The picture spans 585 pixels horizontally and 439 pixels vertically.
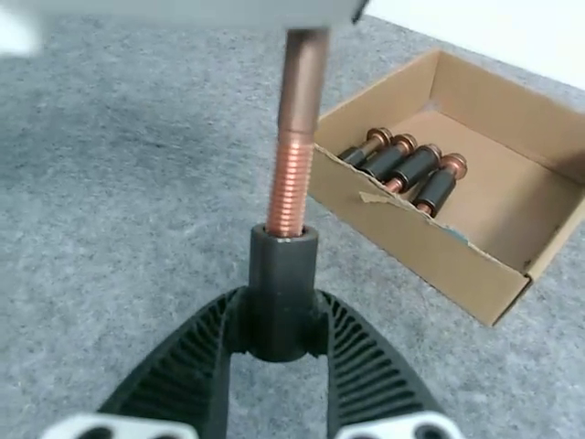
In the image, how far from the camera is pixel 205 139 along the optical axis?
323 millimetres

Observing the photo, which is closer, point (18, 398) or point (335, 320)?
point (335, 320)

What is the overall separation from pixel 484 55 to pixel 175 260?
372mm

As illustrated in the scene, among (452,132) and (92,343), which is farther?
(452,132)

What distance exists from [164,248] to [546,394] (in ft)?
0.733

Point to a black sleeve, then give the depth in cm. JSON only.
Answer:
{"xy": [284, 275], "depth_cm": 10.6}

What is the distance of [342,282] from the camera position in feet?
0.803

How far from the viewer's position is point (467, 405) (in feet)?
0.663

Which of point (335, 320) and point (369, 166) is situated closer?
point (335, 320)

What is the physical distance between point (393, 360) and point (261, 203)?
200 millimetres

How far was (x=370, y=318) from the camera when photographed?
0.231 metres

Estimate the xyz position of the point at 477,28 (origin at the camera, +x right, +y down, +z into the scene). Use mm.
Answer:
(175, -192, 415)

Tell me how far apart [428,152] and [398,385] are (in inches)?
9.20

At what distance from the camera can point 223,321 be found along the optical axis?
104 millimetres

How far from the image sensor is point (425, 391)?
83mm

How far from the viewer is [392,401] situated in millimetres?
82

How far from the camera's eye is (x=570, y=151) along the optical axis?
0.295 meters

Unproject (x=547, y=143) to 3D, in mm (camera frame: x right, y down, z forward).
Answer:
(180, -56, 303)
